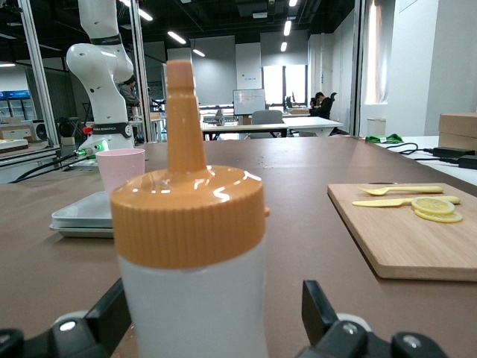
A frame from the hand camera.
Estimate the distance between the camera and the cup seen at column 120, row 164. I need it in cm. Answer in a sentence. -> From the look of it, the cup seen at column 120, row 164 is 44.1 centimetres from the camera.
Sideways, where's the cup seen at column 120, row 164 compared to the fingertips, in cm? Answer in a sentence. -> The TCP must translate sideways to align with the cup seen at column 120, row 164, by 17.1 centimetres to the left.
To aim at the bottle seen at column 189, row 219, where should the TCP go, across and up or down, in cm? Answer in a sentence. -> Pointing the fingers straight at the bottle seen at column 189, row 219 calls for a shift of 0.4 centimetres to the left and 5.9 centimetres up.
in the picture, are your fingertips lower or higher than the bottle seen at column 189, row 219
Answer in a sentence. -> In the picture, the fingertips appear lower than the bottle seen at column 189, row 219.
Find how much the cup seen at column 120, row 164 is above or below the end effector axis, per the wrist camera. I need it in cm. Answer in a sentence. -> Seen from the wrist camera, the cup seen at column 120, row 164 sits off the gripper axis vertically, at 5.2 centimetres up.
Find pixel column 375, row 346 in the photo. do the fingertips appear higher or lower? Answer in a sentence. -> In the photo, the fingertips appear higher than pixel column 375, row 346.
